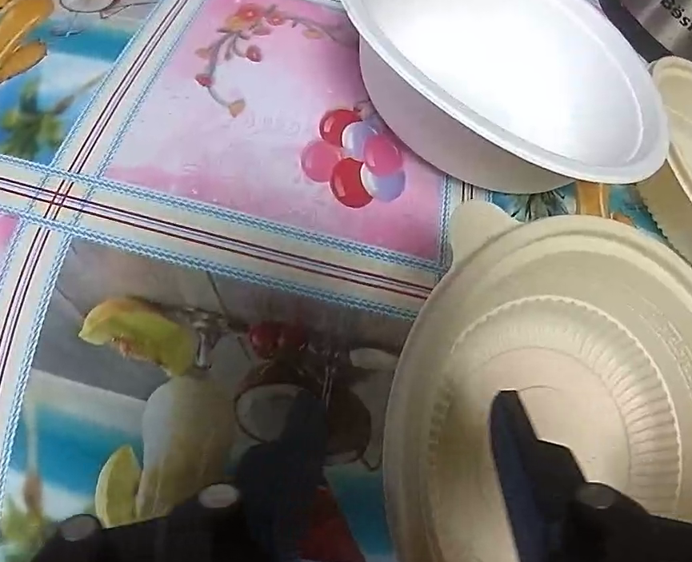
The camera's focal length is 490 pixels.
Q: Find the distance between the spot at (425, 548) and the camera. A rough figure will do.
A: 9 cm
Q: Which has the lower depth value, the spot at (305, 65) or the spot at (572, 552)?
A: The spot at (572, 552)
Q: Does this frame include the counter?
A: Yes
